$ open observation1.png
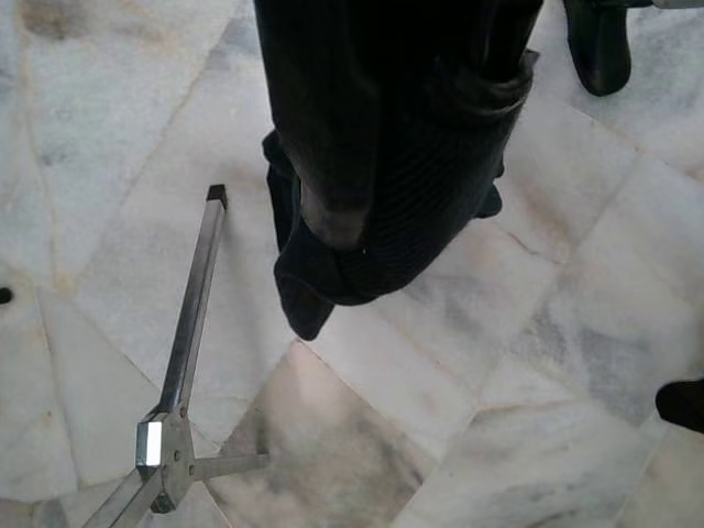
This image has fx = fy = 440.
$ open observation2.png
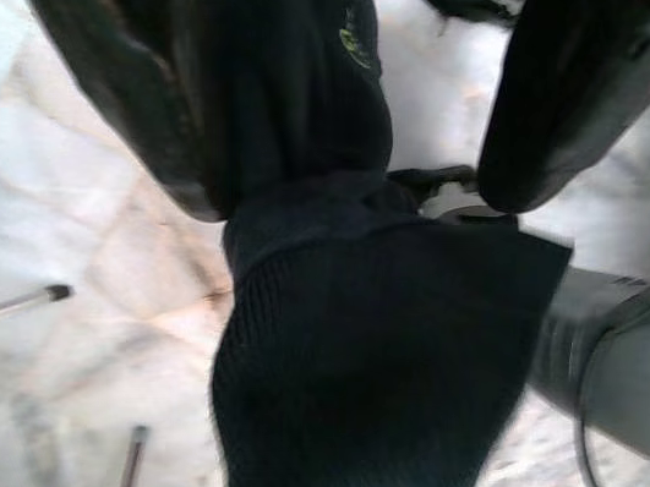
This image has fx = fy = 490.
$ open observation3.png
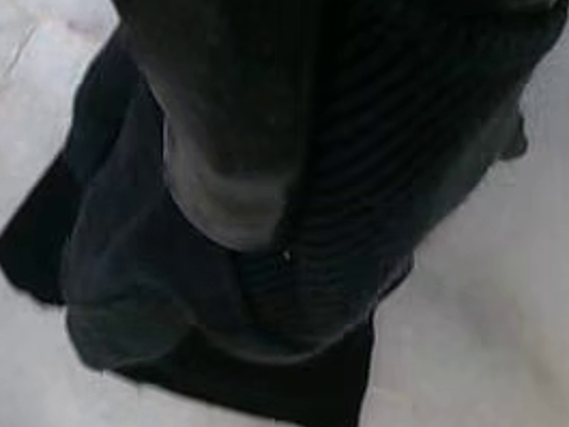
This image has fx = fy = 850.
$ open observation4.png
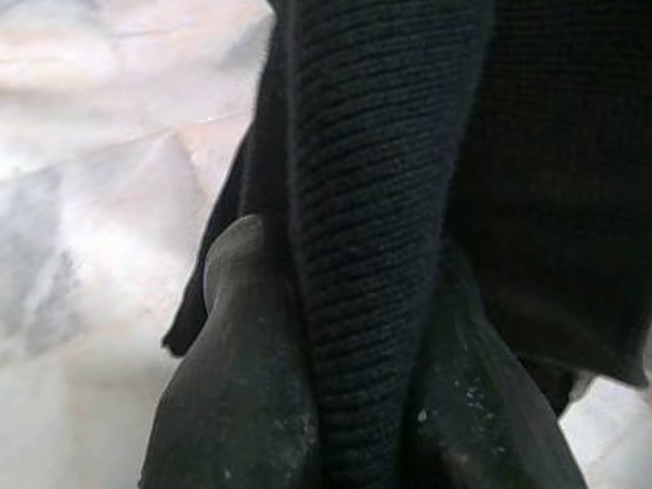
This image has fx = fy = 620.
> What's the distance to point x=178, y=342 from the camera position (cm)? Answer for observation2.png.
91.6
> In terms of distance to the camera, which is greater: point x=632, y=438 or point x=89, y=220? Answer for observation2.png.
point x=89, y=220
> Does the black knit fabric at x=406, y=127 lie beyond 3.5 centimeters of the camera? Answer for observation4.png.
yes
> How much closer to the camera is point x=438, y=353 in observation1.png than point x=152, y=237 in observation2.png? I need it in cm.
18.3
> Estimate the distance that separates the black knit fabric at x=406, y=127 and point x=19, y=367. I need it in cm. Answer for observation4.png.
75.5
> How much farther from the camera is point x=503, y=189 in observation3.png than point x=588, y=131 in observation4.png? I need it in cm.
54.4
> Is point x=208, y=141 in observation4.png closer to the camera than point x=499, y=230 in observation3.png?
no
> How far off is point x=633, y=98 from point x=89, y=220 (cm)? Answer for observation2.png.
89.1
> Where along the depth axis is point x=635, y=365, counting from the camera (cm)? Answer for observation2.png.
22.7
